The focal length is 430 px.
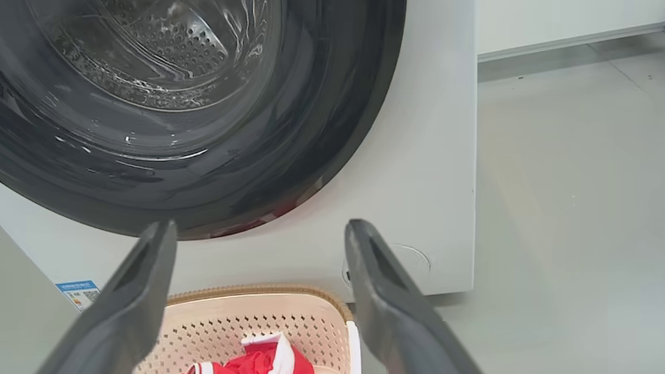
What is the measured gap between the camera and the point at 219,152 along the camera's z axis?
1.514 ft

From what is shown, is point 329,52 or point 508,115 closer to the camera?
point 329,52

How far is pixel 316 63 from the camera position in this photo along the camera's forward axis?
409 mm

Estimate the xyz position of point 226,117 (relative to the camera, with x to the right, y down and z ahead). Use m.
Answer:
(-0.116, -0.076, 0.462)

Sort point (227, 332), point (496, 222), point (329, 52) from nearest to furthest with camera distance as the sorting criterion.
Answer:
point (329, 52) < point (227, 332) < point (496, 222)

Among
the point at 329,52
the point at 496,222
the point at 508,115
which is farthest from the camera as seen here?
the point at 508,115

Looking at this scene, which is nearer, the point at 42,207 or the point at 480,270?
the point at 42,207

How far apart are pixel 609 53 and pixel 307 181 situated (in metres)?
1.056

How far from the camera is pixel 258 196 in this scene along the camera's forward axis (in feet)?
1.540

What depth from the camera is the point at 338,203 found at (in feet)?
1.667

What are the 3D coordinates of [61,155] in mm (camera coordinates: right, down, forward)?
(-313, -38, 462)

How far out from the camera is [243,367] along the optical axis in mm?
507

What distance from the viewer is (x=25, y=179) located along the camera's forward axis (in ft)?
1.496

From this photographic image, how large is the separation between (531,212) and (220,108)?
56.1 cm

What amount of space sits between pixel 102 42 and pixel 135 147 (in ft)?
0.386

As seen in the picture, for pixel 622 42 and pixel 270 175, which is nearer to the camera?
pixel 270 175

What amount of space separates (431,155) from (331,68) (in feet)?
0.490

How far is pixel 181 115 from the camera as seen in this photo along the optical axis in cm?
47.6

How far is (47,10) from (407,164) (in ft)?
1.358

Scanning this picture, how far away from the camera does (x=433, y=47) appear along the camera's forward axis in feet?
1.346

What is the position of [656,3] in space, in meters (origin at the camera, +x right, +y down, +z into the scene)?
(0.706, -0.401, 1.038)

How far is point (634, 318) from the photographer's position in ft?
1.870

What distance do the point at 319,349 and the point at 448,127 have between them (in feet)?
1.015
